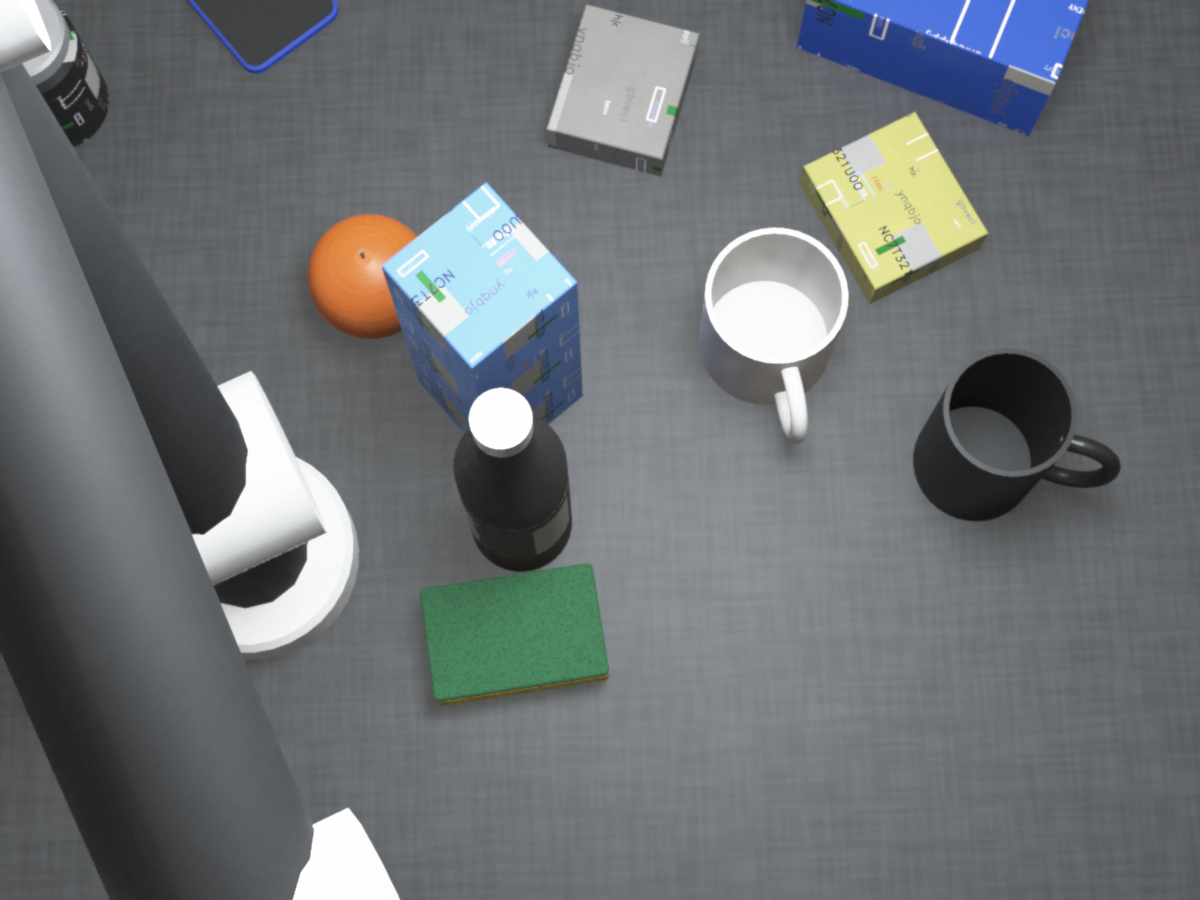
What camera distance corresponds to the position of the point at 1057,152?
1230mm

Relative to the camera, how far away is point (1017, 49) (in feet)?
3.815

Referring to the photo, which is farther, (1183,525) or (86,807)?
(1183,525)

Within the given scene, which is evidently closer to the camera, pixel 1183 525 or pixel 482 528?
pixel 482 528

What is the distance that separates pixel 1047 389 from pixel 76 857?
0.609m

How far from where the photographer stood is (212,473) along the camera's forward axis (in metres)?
0.922

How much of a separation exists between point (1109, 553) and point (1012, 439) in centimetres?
8.8

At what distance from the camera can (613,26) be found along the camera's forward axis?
1221mm

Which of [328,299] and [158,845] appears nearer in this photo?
[158,845]

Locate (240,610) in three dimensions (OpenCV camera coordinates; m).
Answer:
(-0.205, 0.091, 1.124)

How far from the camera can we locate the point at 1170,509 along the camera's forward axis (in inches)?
46.15

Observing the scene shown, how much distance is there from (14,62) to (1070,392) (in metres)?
0.642

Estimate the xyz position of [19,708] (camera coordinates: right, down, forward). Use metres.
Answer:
(-0.337, 0.150, 1.146)

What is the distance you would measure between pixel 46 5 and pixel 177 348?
0.395m

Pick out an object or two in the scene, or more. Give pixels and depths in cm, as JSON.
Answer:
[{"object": "box", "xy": [892, 207], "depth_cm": 119.0}, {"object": "mug", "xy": [1003, 432], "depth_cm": 118.0}]

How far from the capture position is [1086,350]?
1.197 metres

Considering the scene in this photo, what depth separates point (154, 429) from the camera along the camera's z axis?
0.857 m

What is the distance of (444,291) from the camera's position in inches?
38.99
